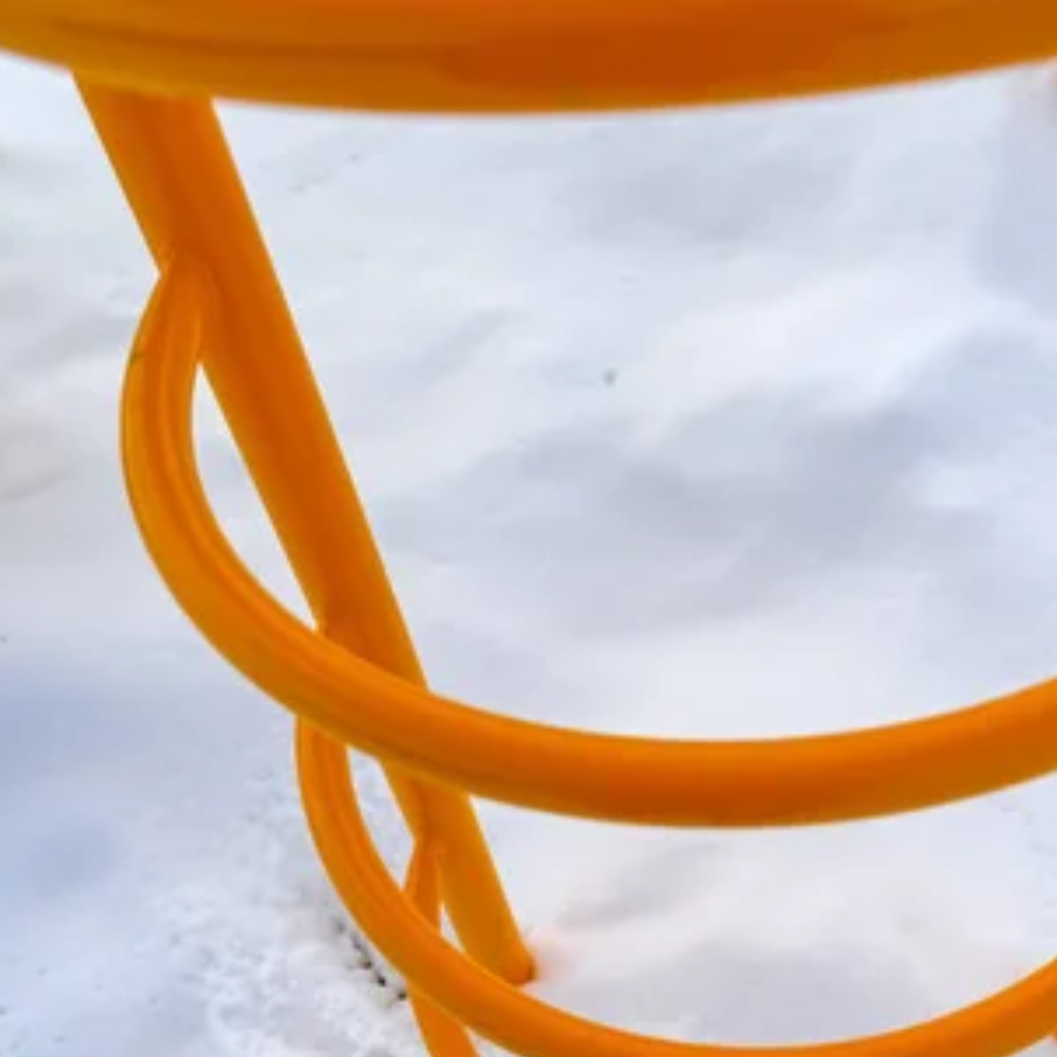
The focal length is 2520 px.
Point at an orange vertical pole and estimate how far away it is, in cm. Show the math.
Location: (292, 453)
Edges: (145, 96), (516, 978)
Apparent size = sqrt((516 - 145)**2 + (978 - 96)**2) = 957 px
Real size ~ 46.5 cm
Distance = focal length * real size / apparent size = 2520 * 46.5 / 957 = 122.4 cm
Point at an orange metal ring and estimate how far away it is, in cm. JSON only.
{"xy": [764, 764], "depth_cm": 101.6}
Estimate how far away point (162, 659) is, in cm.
178.5
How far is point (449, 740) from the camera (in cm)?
104.0
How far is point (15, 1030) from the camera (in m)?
1.635
